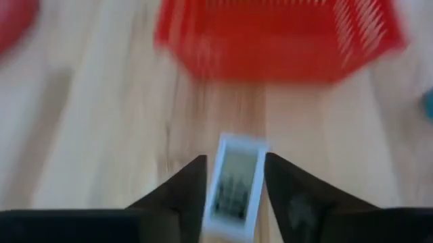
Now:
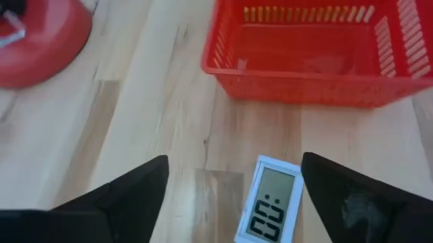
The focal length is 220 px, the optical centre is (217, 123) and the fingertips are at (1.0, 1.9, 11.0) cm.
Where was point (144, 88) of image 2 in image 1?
[101, 74]
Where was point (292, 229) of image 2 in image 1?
[257, 208]
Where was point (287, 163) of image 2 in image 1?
[250, 142]
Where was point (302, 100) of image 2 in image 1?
[264, 77]
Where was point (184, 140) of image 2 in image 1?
[144, 126]
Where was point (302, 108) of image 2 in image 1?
[266, 86]
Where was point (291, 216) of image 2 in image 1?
[256, 194]
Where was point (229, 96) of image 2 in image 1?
[190, 77]
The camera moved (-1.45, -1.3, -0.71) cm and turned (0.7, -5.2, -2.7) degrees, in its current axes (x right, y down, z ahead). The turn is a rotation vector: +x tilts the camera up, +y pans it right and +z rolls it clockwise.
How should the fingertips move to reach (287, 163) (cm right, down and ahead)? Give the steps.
Same point in image 1: (250, 142)
Lens distortion: small
With the camera's turn undone = (250, 142) rotated by (-0.7, 5.2, 2.7) degrees = (270, 147)
Shift in x = 270 - 287 = -17 px
Pixels from centre = 270 - 217 = 53 px
Depth = (focal length × move right - pixels from centre × move ahead) / shift = (220 × (-1.45) - 53 × (-0.71)) / (-17) = (-319 - (-37.63)) / (-17) = -281.37 / (-17) = 16.6 cm
Right of the camera = (x - centre x) × depth / focal length = (287 - 217) × 16.6 / 220 = 5.3 cm
Down from the camera = (y - centre y) × depth / focal length = (163 - 123) × 16.6 / 220 = 3.0 cm
From the fingertips = (right, down, depth) - fingertips = (5.3, 3.0, 16.6) - (1.0, 1.9, 11.0) = (4.3, 1.1, 5.6) cm
Between the fingers? no
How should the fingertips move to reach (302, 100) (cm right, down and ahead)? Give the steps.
Same point in image 1: (264, 77)
Lens distortion: small
With the camera's turn undone = (264, 77) rotated by (-0.7, 5.2, 2.7) degrees = (287, 82)
Shift in y = 82 - 100 = -18 px
Pixels from centre = 82 - 123 = -41 px
Depth = (focal length × move down - pixels from centre × move ahead) / shift = (220 × (-1.3) - (-41) × (-0.71)) / (-18) = (-286 - 29.11) / (-18) = -315.11 / (-18) = 17.5 cm
Right of the camera = (x - centre x) × depth / focal length = (302 - 217) × 17.5 / 220 = 6.8 cm
Down from the camera = (y - centre y) × depth / focal length = (100 - 123) × 17.5 / 220 = -1.8 cm
From the fingertips = (right, down, depth) - fingertips = (6.8, -1.8, 17.5) - (1.0, 1.9, 11.0) = (5.8, -3.7, 6.5) cm
Between the fingers? no
